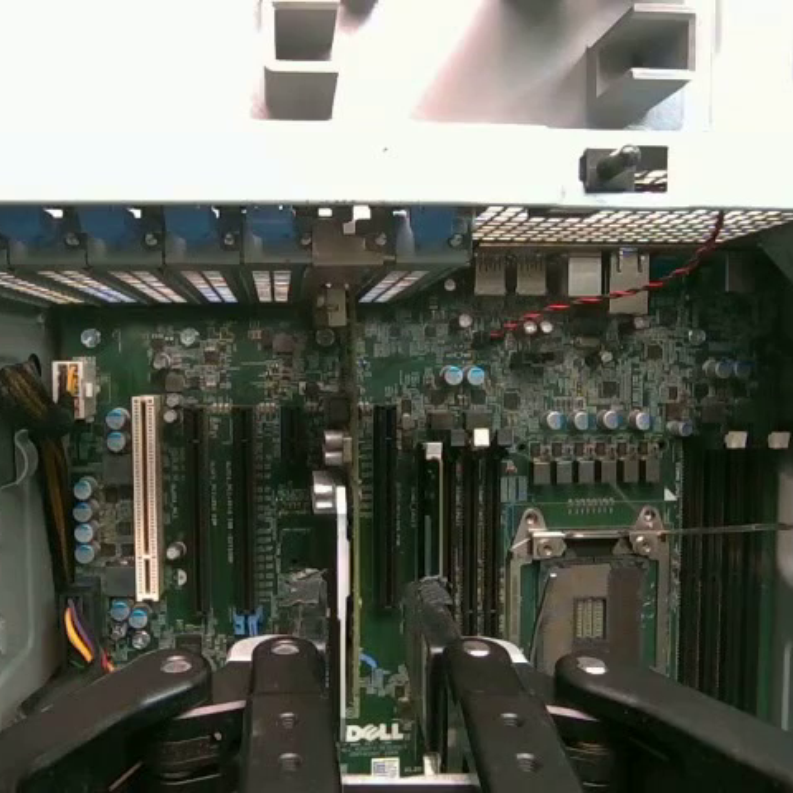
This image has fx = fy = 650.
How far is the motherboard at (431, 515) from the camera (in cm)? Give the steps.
Physical size ≈ 27.5 cm
Opposite edges: (76, 562), (683, 483)
Size in the image = √((683 − 76)² + (562 − 483)²) = 612 px
Depth = focal length × physical size / size in the image = 650 × 27.5 / 612 = 29.2 cm
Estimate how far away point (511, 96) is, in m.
0.301
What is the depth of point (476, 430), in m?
0.274
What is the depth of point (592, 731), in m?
0.093
